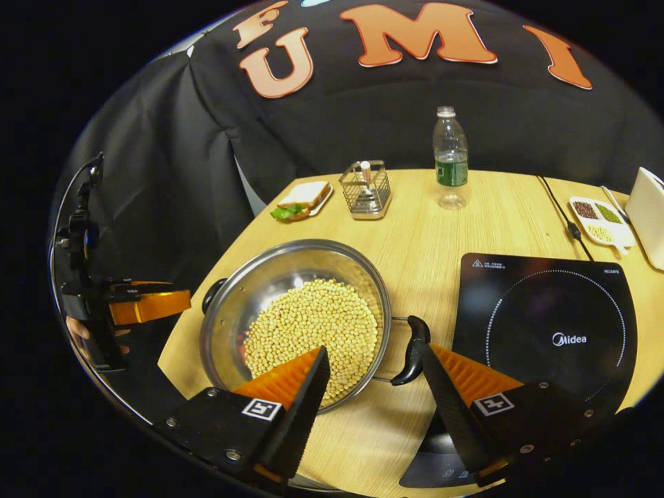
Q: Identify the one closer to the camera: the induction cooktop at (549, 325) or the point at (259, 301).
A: The induction cooktop at (549, 325)
